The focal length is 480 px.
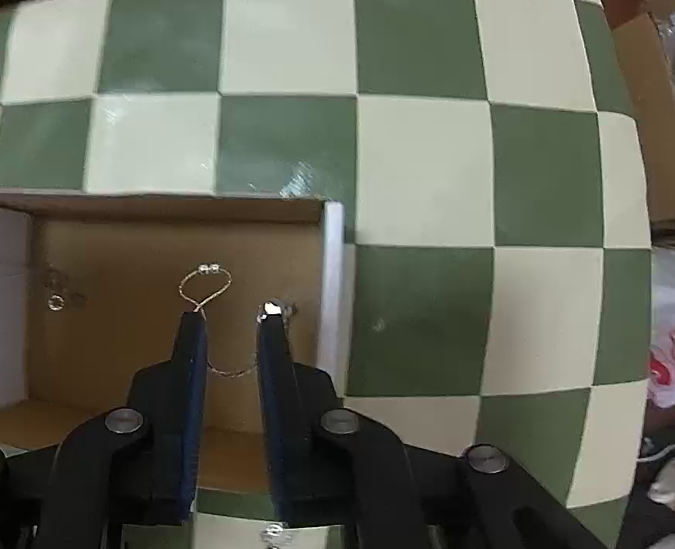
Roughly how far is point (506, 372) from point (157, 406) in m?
0.209

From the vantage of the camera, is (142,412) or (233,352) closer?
(142,412)

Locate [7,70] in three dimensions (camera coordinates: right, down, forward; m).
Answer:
(-0.207, -0.128, 0.232)

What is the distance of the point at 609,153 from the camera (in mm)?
250

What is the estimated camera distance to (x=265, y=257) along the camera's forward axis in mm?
241

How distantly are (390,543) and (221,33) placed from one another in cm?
25.8

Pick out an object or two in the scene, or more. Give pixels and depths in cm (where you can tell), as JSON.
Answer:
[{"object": "green-and-white checkered table", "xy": [430, 143], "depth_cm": 24.5}, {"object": "thin gold necklace", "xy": [207, 284]}]

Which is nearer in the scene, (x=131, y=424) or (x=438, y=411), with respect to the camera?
(x=131, y=424)

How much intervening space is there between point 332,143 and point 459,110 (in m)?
0.074

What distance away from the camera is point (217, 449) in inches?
8.52

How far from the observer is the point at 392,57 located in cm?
24.3

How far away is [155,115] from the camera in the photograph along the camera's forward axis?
23.8cm

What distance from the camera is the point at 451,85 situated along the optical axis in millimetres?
244

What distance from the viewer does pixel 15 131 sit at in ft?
0.767

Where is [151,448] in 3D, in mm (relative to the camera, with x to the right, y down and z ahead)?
(-31, 31, 76)

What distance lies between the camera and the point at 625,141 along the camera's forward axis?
25.1cm

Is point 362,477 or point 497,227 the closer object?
point 362,477

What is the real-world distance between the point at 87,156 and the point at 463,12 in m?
0.235
